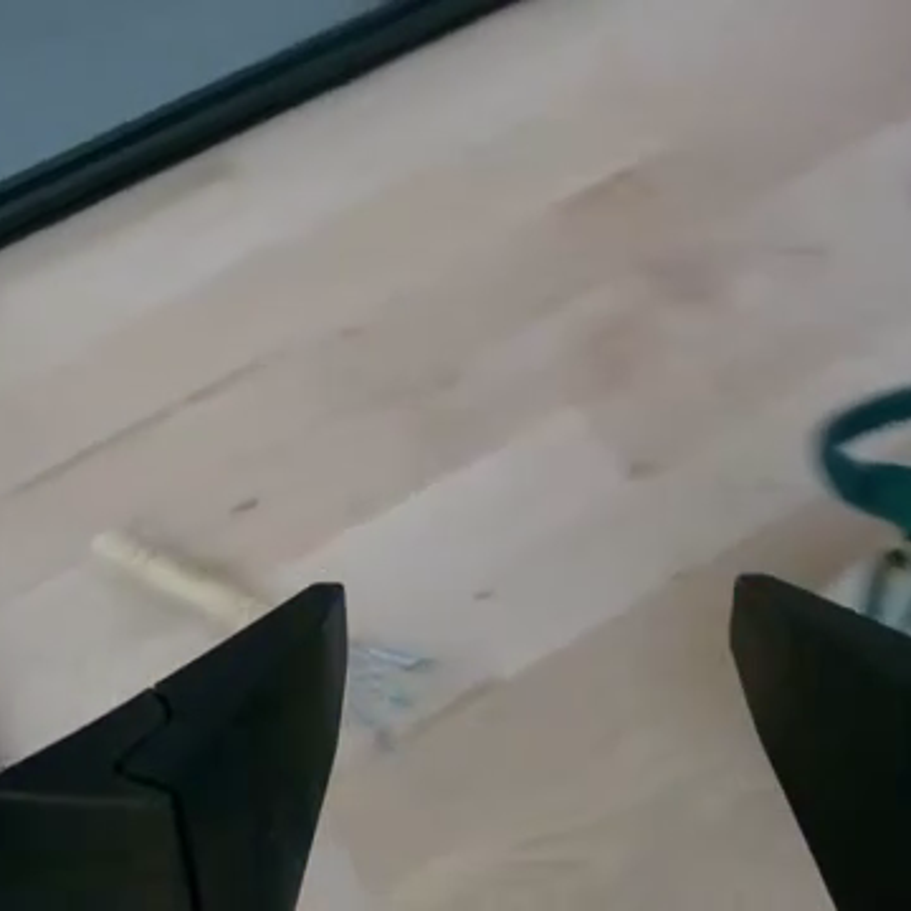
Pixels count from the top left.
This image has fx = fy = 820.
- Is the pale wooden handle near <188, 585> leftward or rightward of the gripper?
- The pale wooden handle near <188, 585>? left.
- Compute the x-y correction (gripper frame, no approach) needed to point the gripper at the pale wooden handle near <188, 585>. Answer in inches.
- Move the gripper 5.2 in to the left and 4.8 in down.
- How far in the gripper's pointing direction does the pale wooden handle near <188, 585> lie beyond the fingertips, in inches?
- About 9.1 in, forward only.
